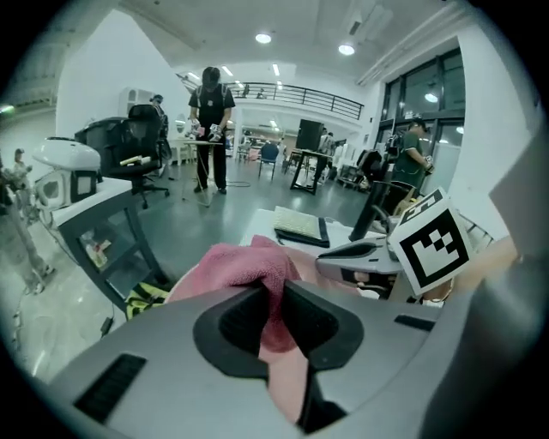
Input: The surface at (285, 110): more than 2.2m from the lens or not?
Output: yes
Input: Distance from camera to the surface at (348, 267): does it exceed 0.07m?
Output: yes
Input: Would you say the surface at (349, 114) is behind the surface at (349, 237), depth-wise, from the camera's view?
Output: yes
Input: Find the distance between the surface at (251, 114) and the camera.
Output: 4.62m
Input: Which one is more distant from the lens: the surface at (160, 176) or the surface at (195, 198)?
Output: the surface at (160, 176)
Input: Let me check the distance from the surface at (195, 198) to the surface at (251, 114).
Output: 5.16m
